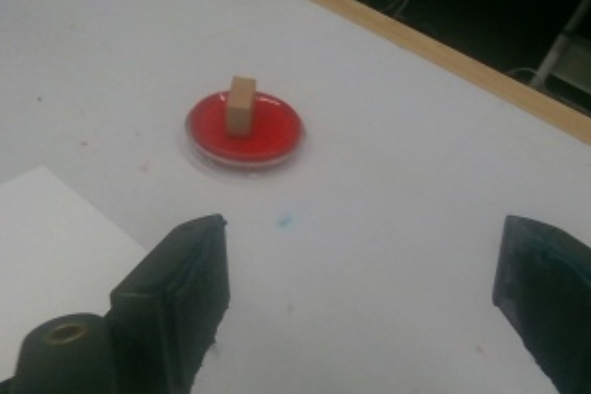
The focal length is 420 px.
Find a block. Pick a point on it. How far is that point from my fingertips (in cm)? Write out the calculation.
Where the fingertips would meet: pixel (361, 263), depth ≈ 11.2 cm
Block: pixel (241, 105), depth ≈ 26.1 cm
Ahead = object depth - fingertip depth = 26.1 - 11.2 = 14.9 cm
Right of the fingertips ≈ -6.3 cm
Down from the fingertips ≈ -8.7 cm
Distance = √(ahead² + right² + down²) = √(14.9² + (-6.3)² + (-8.7)²) = 18.4 cm
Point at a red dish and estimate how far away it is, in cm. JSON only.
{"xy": [276, 129], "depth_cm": 28.9}
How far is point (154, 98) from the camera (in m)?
0.310
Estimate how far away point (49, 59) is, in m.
0.317
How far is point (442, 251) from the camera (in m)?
0.262
